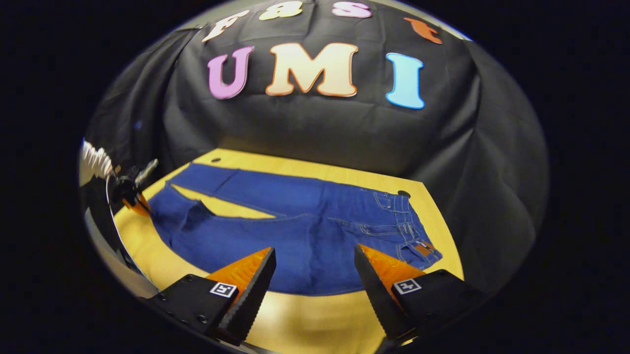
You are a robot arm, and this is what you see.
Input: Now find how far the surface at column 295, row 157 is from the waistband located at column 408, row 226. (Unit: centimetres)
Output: ~48.9 centimetres.
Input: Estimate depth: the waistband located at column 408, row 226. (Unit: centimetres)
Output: ~34.5 centimetres.
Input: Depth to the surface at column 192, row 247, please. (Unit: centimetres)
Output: ~23.2 centimetres.
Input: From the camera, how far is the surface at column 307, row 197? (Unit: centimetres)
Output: ~44.1 centimetres.
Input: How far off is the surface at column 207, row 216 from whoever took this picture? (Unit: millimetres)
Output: ~318 millimetres.
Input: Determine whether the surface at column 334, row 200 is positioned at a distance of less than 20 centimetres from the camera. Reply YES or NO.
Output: NO.
